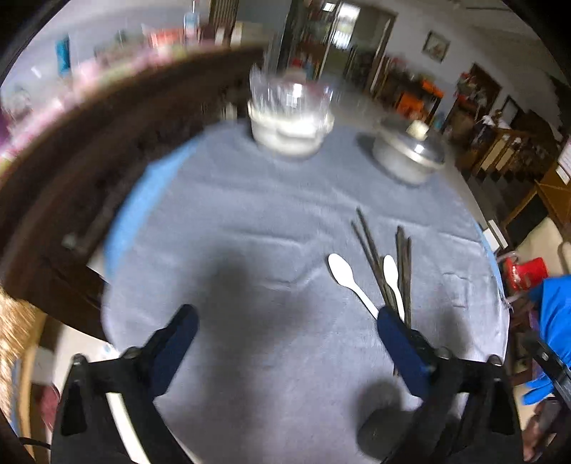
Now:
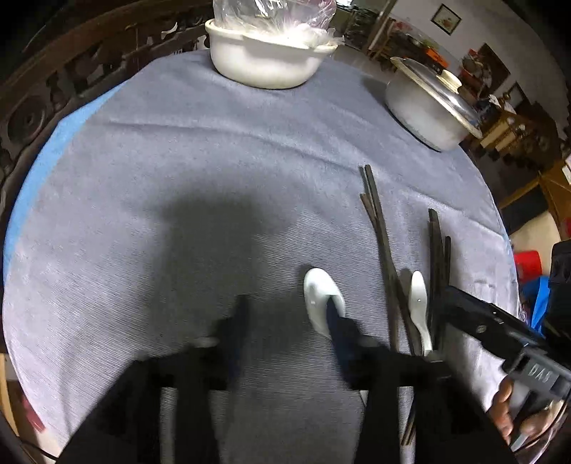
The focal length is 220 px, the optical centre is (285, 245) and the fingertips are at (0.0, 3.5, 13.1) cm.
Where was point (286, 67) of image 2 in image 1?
[302, 145]
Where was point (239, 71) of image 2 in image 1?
[274, 148]
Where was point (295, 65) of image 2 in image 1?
[308, 142]
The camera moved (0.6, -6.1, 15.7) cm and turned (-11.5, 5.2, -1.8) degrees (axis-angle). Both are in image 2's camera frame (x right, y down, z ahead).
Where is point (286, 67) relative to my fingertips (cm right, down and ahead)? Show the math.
In image 1: (302, 145)
Lens distortion: too large to triangulate
Depth by eye ≈ 20.0 cm
Right of the camera ≈ 0.1 cm
Down from the camera ≈ -21.4 cm
Offset = (right, down, depth) - fingertips = (0.1, -21.4, 20.0) - (0.0, 3.5, 13.1) = (0.1, -24.9, 6.9) cm
Is that point where the fingertips would close? no
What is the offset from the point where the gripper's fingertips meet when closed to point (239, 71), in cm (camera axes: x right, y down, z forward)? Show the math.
In image 1: (274, 148)
Lens distortion: too large to triangulate
Depth by eye ≈ 19.9 cm
Right of the camera ≈ -5.4 cm
Down from the camera ≈ -20.9 cm
Offset = (right, down, depth) - fingertips = (-5.4, -20.9, 19.9) - (0.0, 3.5, 13.1) = (-5.4, -24.4, 6.8) cm
Is that point where the fingertips would close? no
